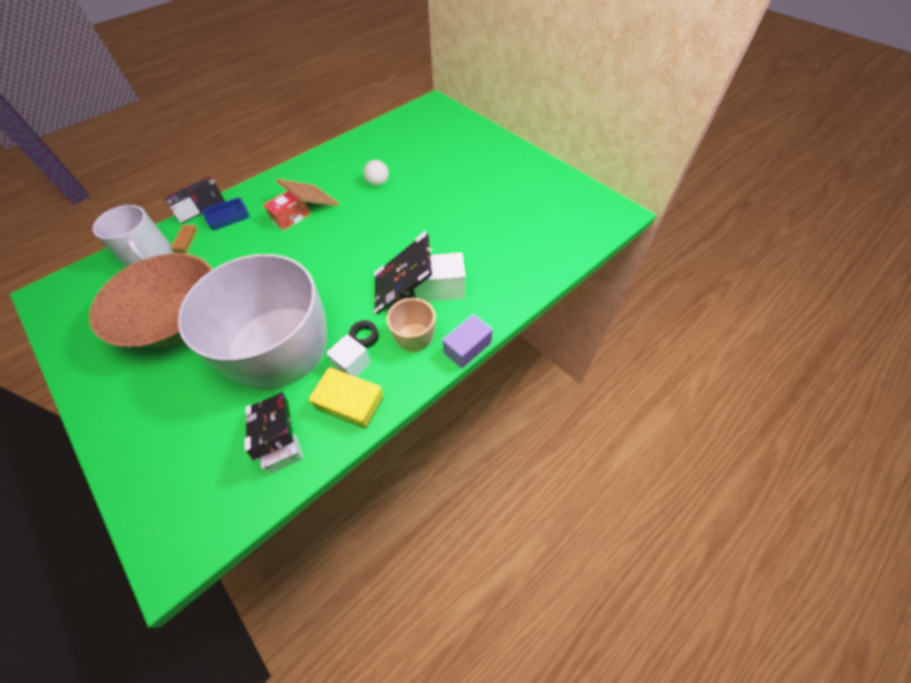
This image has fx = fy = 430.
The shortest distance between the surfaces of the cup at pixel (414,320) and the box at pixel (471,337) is 1 in.
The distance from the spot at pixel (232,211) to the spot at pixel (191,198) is 3 in.
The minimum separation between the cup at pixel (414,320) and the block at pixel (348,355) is 2 in.
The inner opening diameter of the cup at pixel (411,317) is 3 in.
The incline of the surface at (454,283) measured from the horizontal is 88°.
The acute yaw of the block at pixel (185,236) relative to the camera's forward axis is 2°.
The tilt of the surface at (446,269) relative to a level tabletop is 1°.
